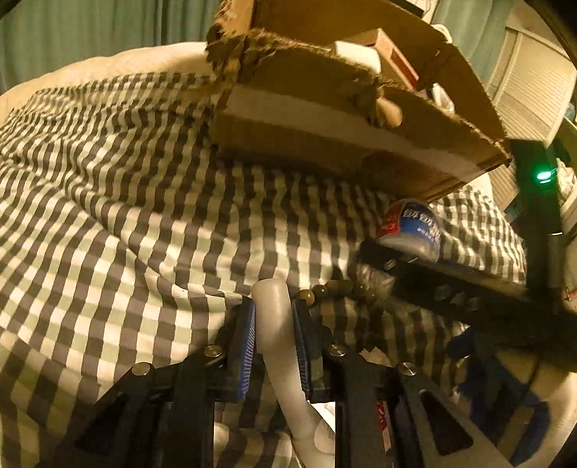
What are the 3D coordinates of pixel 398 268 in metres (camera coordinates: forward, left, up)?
(0.119, -0.061, -0.018)

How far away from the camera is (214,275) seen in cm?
14.1

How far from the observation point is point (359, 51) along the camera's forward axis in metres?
0.122

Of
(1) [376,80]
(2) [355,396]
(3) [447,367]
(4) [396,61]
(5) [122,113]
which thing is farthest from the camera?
(5) [122,113]

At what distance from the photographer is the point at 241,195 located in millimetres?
191

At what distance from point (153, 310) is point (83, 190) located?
13.6 centimetres

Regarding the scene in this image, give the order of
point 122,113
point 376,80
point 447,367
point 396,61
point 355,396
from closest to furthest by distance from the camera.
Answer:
1. point 355,396
2. point 376,80
3. point 447,367
4. point 396,61
5. point 122,113

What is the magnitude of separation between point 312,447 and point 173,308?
10.7 cm

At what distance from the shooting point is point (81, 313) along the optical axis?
0.272ft

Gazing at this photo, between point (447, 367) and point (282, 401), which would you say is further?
point (447, 367)

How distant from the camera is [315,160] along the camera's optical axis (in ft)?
0.644

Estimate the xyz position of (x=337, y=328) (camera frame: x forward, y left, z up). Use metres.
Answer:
(0.149, -0.034, -0.063)

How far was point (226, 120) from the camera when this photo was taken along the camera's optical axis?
0.472ft

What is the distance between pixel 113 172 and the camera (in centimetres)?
16.2

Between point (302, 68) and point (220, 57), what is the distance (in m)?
0.041

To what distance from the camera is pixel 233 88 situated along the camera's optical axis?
110 mm

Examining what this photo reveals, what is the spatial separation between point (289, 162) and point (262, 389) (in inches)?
7.02

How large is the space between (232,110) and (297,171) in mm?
103

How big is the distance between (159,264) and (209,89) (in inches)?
4.30

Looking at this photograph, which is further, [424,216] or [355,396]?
[424,216]

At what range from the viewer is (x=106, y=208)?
13.8 cm

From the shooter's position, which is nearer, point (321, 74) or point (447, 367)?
point (321, 74)

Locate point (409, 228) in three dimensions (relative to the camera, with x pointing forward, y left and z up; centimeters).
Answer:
(16.3, -9.2, 0.5)
